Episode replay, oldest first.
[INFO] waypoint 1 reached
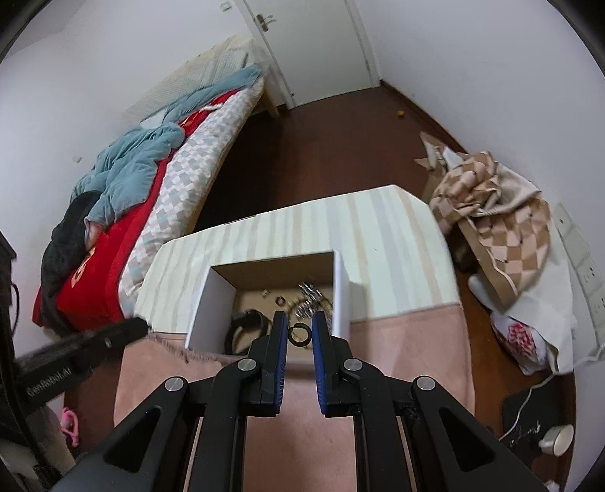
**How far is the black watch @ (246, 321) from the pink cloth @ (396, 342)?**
7.5 inches

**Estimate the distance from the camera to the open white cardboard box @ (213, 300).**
11.9 inches

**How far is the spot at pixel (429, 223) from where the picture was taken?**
12.1 inches

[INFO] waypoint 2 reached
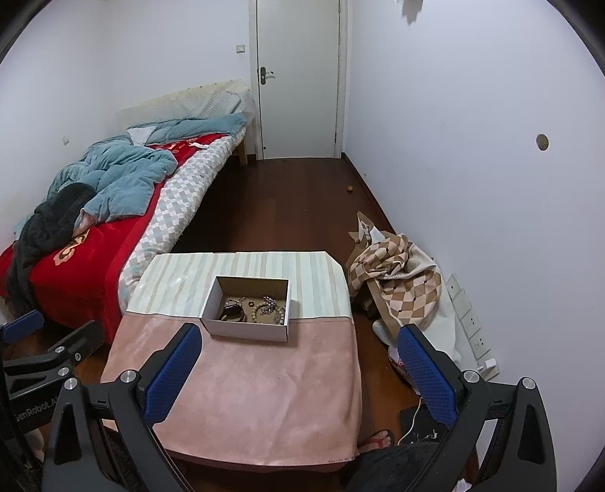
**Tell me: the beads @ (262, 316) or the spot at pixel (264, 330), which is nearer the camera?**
the spot at pixel (264, 330)

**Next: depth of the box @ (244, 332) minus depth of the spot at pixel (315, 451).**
6.3 inches

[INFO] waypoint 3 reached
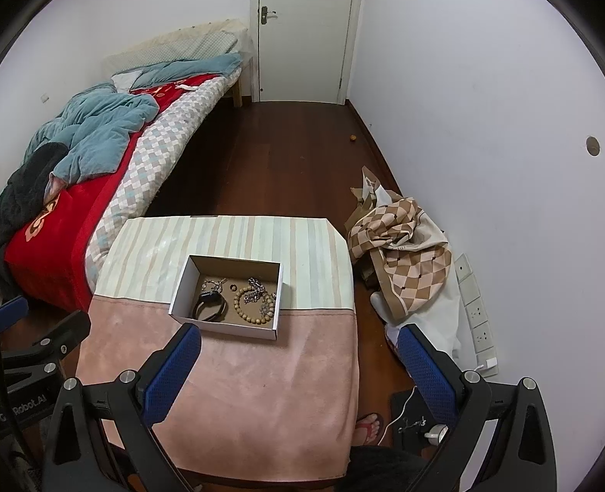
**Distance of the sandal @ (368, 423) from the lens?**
24.3 inches

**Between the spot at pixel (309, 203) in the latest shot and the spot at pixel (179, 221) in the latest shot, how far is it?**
31.8 inches

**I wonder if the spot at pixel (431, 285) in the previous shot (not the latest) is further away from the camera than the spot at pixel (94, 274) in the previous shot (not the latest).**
yep

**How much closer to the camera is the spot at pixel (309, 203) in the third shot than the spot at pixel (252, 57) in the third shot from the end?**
10.0 inches

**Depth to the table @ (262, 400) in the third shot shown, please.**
13.0 inches

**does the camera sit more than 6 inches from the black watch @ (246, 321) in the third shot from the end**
yep

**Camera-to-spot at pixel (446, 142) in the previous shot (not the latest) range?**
30.6 inches

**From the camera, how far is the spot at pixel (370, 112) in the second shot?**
62.0 inches

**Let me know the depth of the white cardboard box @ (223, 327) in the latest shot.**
14.0 inches

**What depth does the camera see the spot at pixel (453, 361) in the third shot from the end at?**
7.9 inches

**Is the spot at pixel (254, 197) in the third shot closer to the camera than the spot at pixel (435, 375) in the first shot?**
nope

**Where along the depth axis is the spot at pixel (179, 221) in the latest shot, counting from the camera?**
21.1 inches

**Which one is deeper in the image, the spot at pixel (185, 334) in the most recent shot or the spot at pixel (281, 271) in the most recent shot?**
the spot at pixel (281, 271) in the most recent shot

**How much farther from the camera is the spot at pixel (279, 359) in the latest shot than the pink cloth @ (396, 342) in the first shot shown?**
5.5 inches

